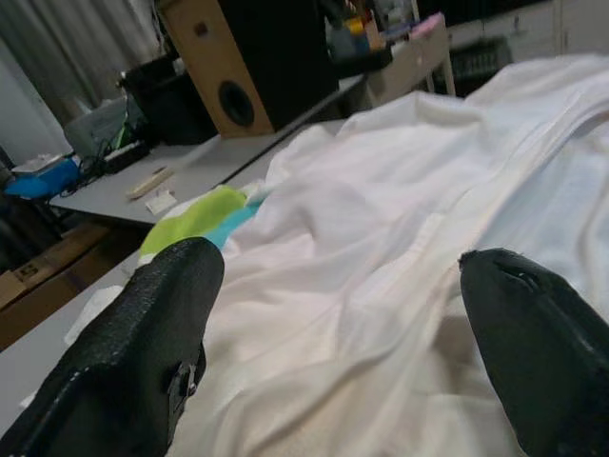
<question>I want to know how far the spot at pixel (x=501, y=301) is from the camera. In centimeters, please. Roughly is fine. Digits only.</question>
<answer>8</answer>
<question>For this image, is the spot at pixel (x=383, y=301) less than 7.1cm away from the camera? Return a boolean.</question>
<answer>false</answer>
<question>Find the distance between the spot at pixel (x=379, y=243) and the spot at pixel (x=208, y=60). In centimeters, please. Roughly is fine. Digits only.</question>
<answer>86</answer>
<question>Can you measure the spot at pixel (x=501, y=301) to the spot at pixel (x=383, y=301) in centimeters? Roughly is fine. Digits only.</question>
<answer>5</answer>
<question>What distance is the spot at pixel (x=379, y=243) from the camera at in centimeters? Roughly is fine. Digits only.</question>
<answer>16</answer>
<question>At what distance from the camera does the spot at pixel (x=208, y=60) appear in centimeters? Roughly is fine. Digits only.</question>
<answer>88</answer>
